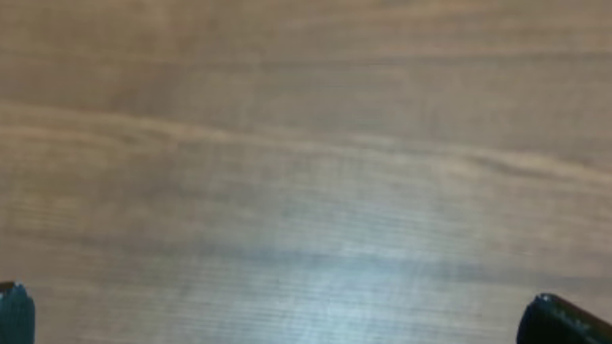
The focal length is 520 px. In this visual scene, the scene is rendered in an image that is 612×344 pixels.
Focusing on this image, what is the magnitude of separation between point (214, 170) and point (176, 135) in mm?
31

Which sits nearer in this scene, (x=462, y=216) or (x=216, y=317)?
(x=216, y=317)

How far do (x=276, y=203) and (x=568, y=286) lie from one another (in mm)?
162

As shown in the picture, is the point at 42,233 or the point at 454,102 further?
the point at 454,102

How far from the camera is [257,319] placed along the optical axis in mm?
255

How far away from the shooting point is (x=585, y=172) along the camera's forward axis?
0.318 meters

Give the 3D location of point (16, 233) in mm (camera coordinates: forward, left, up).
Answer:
(255, 146, -31)

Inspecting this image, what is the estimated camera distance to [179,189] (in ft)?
0.908

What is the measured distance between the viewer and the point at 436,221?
29.0cm

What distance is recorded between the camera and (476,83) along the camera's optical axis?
0.336 meters

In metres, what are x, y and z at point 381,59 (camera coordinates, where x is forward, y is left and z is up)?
(0.334, -0.049, 0.073)

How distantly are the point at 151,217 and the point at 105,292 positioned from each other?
4.2 centimetres

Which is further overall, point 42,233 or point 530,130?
point 530,130

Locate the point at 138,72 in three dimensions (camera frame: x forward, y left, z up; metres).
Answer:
(0.304, 0.102, 0.060)

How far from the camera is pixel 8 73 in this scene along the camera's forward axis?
29.1 centimetres

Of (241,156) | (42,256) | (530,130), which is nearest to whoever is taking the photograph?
(42,256)

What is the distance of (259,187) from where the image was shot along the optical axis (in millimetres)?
284

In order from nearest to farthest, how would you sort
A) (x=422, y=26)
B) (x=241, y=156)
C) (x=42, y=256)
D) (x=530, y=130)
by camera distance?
(x=42, y=256) < (x=241, y=156) < (x=530, y=130) < (x=422, y=26)

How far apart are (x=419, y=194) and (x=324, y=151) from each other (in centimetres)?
5.9

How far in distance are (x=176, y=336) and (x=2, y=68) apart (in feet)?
0.618

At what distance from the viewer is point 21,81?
291 mm

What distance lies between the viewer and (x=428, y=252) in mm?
282

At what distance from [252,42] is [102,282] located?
16.9 centimetres
